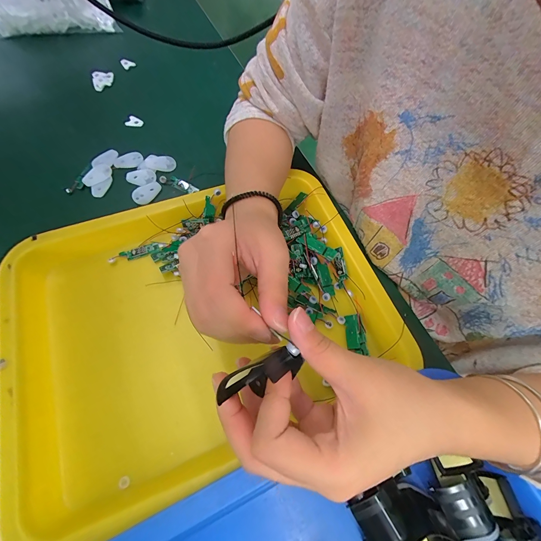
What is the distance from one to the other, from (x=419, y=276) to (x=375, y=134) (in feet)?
0.458

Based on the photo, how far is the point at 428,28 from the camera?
17.2cm

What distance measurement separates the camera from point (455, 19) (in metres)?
0.162

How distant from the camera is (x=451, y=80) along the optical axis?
0.581ft

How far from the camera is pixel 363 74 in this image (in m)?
0.222

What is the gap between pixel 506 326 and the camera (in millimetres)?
227

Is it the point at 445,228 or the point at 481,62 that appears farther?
the point at 445,228

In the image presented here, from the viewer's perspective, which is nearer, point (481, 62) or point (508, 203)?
point (481, 62)

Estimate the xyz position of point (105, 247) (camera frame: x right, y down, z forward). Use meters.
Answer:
(-0.176, -0.024, 0.298)

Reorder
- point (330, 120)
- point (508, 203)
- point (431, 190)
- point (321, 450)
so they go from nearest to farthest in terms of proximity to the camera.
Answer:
point (321, 450), point (508, 203), point (431, 190), point (330, 120)

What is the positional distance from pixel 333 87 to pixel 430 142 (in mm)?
93

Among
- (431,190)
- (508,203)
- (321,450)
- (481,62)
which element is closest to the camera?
(321,450)

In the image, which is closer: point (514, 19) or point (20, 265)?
point (514, 19)

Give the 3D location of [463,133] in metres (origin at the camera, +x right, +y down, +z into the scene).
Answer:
(0.129, -0.092, 0.187)

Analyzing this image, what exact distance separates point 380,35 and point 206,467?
0.334m

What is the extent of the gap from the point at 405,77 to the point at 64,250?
1.100 feet

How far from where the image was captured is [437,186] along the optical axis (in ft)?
0.713

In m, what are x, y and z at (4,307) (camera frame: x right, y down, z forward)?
(-0.237, 0.033, 0.249)

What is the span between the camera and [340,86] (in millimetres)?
234

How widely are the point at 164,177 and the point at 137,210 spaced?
76 millimetres

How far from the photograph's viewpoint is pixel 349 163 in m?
0.293

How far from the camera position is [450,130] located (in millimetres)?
191

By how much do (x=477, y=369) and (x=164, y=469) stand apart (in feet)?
0.993
